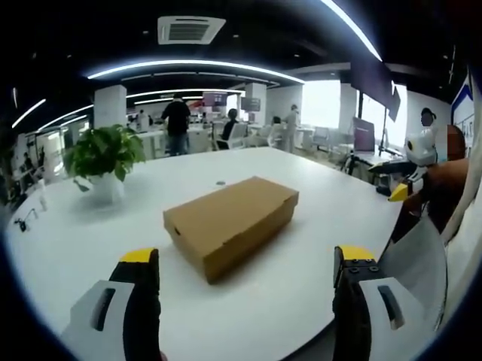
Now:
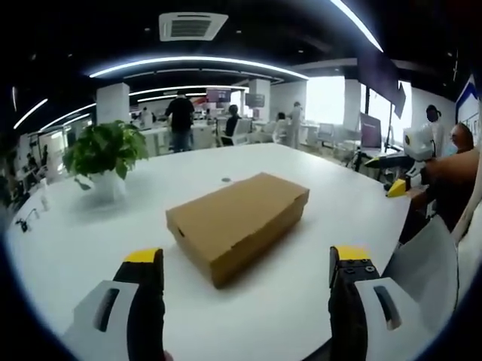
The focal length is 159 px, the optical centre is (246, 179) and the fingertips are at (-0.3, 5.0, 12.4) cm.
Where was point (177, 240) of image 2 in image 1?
[173, 239]
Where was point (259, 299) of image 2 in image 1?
[250, 294]
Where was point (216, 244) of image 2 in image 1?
[210, 241]
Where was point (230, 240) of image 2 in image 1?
[222, 237]
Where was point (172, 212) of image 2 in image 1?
[169, 213]
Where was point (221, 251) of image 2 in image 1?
[214, 247]
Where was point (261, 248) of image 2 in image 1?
[253, 246]
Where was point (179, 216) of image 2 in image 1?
[176, 216]
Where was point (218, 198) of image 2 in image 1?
[212, 200]
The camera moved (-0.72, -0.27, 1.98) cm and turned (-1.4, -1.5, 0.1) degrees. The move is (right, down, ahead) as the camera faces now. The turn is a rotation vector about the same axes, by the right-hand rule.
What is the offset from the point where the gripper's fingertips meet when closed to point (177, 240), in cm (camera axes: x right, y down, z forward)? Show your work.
Match in image 1: (173, 239)
Lens distortion: too large to triangulate
Depth by eye ≈ 28.2 cm
Right of the camera ≈ -14.0 cm
Down from the camera ≈ 12.3 cm
Offset = (right, down, depth) − fingertips = (-14.0, 12.3, 28.2) − (-0.3, 5.0, 12.4) = (-13.7, 7.3, 15.8) cm
Between the fingers? no
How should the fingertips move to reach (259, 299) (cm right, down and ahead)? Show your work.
Match in image 1: (250, 294)
Lens distortion: too large to triangulate
Depth by eye ≈ 20.7 cm
Right of the camera ≈ 2.1 cm
Down from the camera ≈ 19.9 cm
Offset = (right, down, depth) − fingertips = (2.1, 19.9, 20.7) − (-0.3, 5.0, 12.4) = (2.4, 14.9, 8.3) cm
Between the fingers? no
